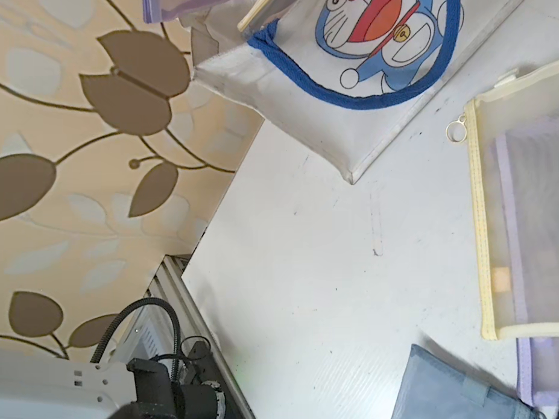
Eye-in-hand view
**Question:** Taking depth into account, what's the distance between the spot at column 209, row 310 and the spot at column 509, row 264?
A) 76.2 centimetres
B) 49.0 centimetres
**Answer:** B)

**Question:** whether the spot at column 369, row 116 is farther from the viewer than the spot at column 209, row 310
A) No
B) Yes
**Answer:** A)

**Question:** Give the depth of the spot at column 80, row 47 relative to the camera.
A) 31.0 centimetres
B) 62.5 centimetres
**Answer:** B)

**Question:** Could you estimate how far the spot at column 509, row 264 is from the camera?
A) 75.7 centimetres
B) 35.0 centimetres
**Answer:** B)

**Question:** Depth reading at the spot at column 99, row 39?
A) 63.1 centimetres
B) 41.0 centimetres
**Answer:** A)

